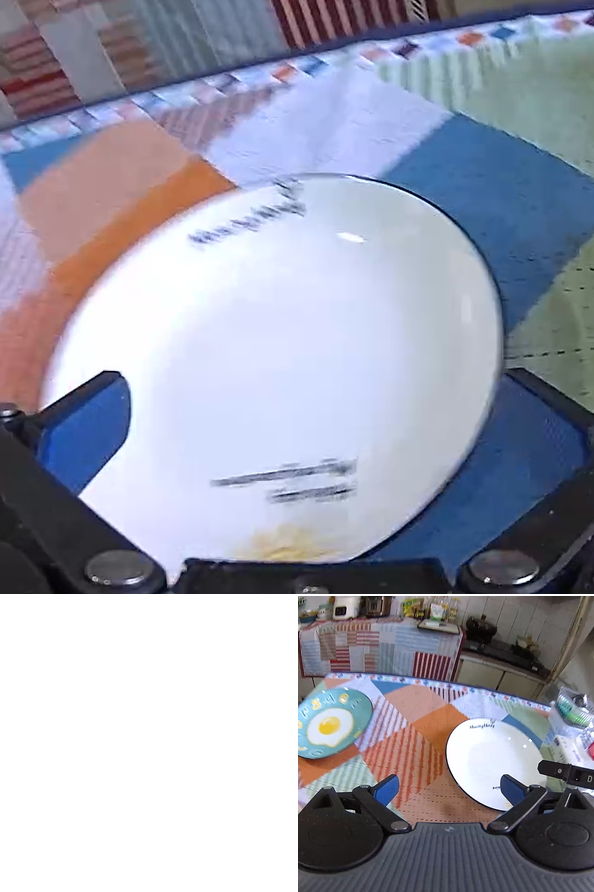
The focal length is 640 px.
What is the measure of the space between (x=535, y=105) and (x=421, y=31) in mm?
128

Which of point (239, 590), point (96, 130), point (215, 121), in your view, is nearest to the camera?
point (239, 590)

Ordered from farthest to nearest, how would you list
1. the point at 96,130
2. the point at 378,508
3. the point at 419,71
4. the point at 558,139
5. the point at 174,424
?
the point at 96,130
the point at 419,71
the point at 558,139
the point at 174,424
the point at 378,508

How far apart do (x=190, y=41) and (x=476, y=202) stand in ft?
3.578

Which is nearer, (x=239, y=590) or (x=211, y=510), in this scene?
(x=239, y=590)

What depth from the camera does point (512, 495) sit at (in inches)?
8.85

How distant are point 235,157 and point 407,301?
7.27 inches

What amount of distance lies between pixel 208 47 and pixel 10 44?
47.7 centimetres

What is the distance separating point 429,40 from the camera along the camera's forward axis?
1.397ft

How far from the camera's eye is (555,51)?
0.374 m

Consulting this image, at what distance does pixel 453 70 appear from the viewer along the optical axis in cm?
39.5

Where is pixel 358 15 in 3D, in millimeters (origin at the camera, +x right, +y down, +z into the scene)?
(118, -532, 1153)

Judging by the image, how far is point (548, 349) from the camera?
256 millimetres

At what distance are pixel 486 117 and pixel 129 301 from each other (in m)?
0.223

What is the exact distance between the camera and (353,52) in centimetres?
44.5

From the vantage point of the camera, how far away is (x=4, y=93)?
141.4 centimetres

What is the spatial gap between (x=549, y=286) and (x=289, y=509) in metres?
0.146

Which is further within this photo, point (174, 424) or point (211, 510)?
point (174, 424)

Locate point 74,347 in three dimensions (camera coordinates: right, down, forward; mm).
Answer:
(-107, 26, 303)

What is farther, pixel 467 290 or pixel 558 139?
pixel 558 139

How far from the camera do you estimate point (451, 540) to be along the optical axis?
0.729ft

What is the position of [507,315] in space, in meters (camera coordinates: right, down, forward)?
(0.091, 0.009, 0.274)

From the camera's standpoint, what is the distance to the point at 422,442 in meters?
0.232
